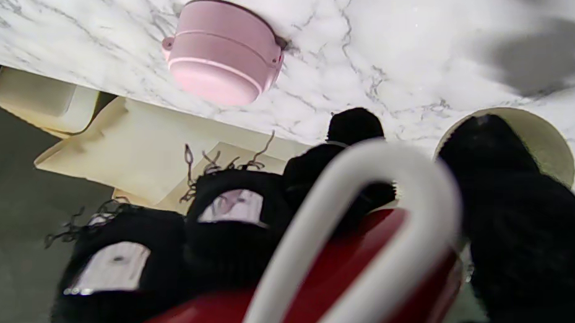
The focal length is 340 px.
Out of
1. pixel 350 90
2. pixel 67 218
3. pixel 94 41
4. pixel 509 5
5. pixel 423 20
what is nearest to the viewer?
pixel 509 5

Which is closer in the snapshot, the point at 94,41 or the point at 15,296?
the point at 94,41

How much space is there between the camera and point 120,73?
396 mm

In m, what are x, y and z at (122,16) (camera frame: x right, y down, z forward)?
(-0.121, -0.106, 0.247)

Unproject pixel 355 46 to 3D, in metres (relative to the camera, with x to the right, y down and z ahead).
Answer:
(0.044, -0.074, 0.216)

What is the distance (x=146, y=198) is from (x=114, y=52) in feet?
1.00

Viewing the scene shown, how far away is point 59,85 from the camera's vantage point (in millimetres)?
514

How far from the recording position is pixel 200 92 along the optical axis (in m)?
0.23

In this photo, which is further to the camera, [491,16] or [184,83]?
[184,83]

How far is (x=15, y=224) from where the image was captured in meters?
0.50

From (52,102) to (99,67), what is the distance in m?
0.19

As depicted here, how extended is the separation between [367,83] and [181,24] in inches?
5.63

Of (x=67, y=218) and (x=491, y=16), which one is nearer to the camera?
(x=491, y=16)

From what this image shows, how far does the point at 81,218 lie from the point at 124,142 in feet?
0.45

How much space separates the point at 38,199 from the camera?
513mm

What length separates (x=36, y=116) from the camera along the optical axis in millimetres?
507

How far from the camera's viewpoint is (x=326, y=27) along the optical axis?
0.665 feet

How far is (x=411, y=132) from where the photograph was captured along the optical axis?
14.23 inches

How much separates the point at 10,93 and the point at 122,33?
354 mm

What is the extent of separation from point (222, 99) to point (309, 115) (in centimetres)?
16.9

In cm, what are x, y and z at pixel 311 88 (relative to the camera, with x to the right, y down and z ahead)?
(2.2, -6.6, 30.5)

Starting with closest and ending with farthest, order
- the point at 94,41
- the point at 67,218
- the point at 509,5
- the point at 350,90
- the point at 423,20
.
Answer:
the point at 509,5 → the point at 423,20 → the point at 350,90 → the point at 94,41 → the point at 67,218

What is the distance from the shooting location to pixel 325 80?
10.98 inches
